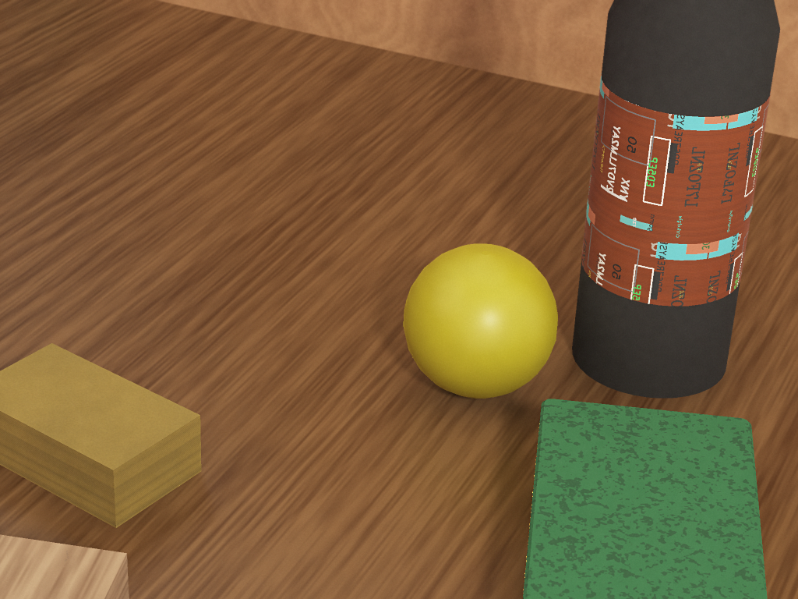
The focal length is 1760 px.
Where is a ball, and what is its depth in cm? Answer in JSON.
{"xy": [480, 320], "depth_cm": 61.8}
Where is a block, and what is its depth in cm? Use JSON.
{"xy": [93, 435], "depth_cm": 58.2}
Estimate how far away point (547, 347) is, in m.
0.63
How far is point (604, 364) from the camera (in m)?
0.66
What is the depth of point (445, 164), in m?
0.82
